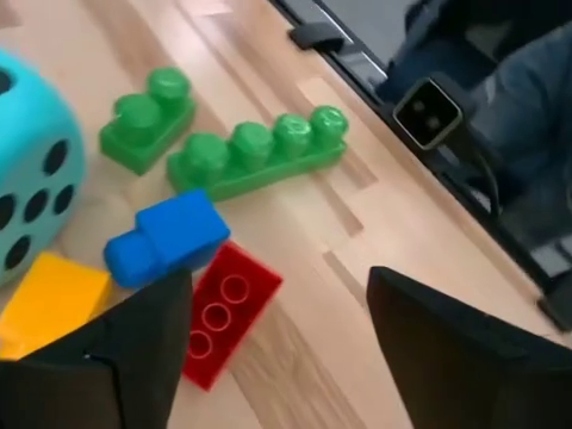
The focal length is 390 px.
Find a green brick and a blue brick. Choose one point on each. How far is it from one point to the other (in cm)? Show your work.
Green brick: pixel (151, 119), depth ≈ 21.7 cm
Blue brick: pixel (181, 231), depth ≈ 19.1 cm
Offset across the image ≈ 6.6 cm
Depth offset = 21.7 - 19.1 = 2.6 cm
Distance = √(offset across the image² + depth offset²) = √(6.6² + 2.6²) = 7.1 cm
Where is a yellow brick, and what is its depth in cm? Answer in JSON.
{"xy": [60, 297], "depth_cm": 15.8}
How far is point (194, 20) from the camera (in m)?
0.337
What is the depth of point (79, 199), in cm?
21.8
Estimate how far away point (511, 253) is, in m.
0.296
